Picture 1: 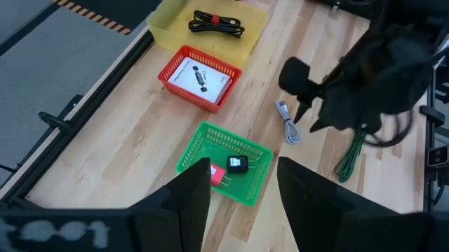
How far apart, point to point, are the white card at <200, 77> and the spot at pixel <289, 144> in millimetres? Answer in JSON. {"value_mm": 249}
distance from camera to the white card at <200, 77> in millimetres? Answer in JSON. {"value_mm": 512}
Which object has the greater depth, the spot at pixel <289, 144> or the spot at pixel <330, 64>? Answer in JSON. {"value": "spot at pixel <330, 64>"}
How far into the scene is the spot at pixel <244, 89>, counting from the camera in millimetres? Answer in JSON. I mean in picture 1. {"value_mm": 558}
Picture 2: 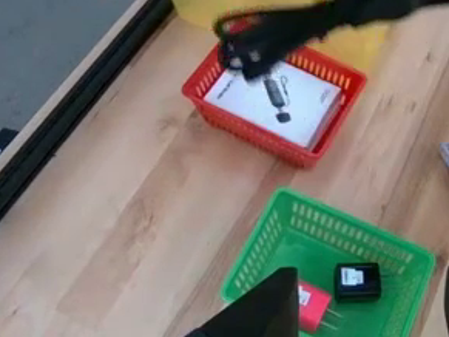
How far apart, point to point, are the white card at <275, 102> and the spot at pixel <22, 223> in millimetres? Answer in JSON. {"value_mm": 265}
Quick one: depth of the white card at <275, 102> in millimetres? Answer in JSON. {"value_mm": 513}
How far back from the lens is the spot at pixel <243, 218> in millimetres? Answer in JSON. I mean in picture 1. {"value_mm": 431}
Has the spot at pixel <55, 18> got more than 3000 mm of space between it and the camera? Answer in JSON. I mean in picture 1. {"value": false}
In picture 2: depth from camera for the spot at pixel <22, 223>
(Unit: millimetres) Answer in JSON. {"value_mm": 513}
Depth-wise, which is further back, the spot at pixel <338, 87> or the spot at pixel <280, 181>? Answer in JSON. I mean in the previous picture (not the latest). {"value": "spot at pixel <338, 87>"}
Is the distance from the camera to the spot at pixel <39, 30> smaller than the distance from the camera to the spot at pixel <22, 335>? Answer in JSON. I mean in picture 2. {"value": false}
